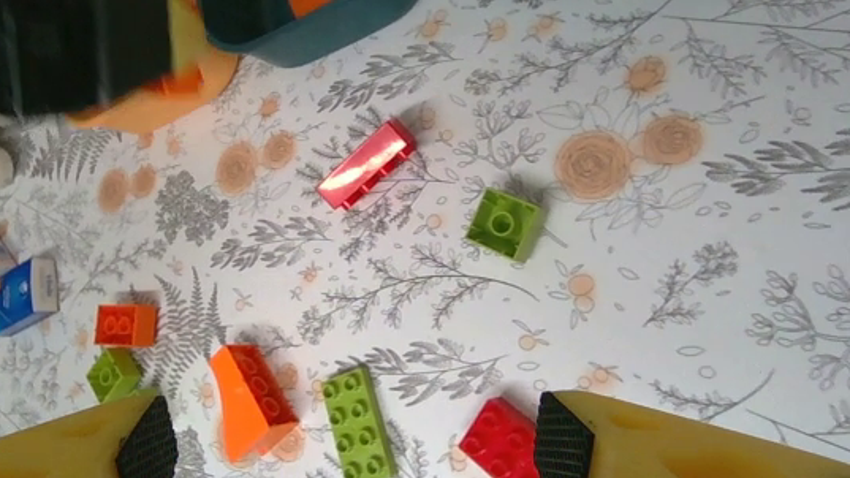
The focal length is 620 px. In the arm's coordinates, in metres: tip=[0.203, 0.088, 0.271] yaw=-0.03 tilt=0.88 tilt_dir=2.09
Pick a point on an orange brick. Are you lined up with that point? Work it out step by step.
Orange brick: at (260, 417)
Going straight down, the gripper lands at: (634, 377)
Error right in the picture ≈ -0.211 m
Error up in the picture ≈ -0.021 m
Picture right, in the arm's axes = (cos(yaw), sin(yaw)) = (cos(-0.03), sin(-0.03)) = (1.000, -0.030)
Picture up, in the arm's axes = (-sin(yaw), cos(yaw)) = (0.030, 1.000)
Move = error right × picture right + error up × picture up = -0.211 × (1.000, -0.030) + (-0.021) × (0.030, 1.000) = (-0.212, -0.015) m
Goal = tip + move = (0.203, 0.088) + (-0.212, -0.015) = (-0.009, 0.073) m
Distance to move = √((-0.212)² + (-0.015)²) = 0.213 m
Lined up (within 0.02 m)? 0.213 ≥ 0.02, so no
